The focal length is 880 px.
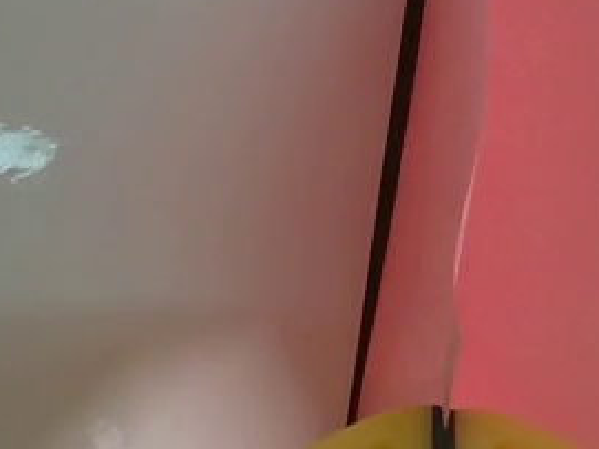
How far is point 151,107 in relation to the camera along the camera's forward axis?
101mm

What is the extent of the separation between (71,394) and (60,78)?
34 mm

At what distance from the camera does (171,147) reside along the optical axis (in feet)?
0.340

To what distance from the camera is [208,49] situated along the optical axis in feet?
0.342

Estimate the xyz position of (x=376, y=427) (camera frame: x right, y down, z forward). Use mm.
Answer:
(8, 20, 87)

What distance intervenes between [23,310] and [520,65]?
0.065 meters

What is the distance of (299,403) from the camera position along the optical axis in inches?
4.85

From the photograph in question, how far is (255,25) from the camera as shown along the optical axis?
10.8 centimetres

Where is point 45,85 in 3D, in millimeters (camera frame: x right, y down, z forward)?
(-26, -14, 93)

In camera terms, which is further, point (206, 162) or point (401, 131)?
point (401, 131)

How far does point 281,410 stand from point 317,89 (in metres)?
0.043

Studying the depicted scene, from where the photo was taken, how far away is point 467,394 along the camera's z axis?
114mm

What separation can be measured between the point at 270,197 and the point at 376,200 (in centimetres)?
1.9

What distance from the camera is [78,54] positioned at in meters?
0.094

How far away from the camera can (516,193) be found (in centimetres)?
11.1

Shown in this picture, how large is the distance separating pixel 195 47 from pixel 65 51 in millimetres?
16

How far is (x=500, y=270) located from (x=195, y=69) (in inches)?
1.81

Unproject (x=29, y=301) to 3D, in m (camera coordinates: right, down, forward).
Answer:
(-0.027, 0.008, 0.096)

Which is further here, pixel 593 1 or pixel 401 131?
pixel 401 131

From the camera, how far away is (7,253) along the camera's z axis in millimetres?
94
